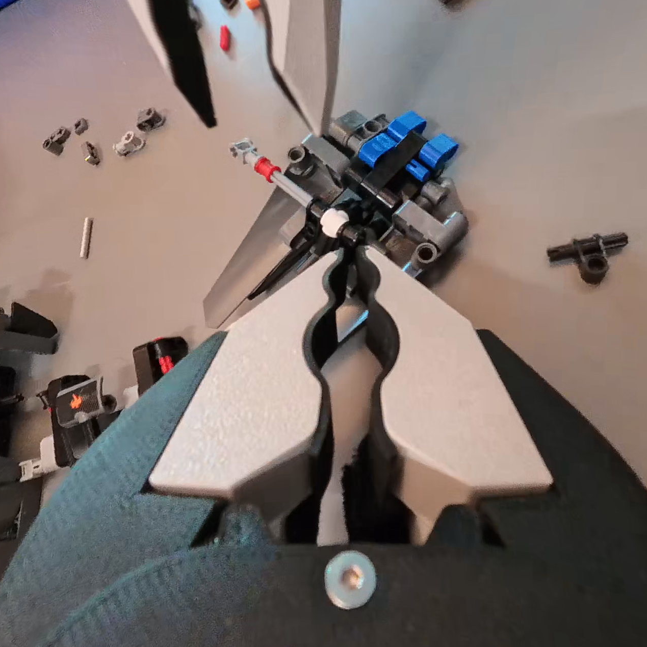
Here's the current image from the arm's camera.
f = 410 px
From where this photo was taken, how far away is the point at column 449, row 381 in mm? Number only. 81
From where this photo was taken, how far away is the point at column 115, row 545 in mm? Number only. 61
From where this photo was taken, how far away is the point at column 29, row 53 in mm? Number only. 313
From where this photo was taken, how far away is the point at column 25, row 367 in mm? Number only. 234
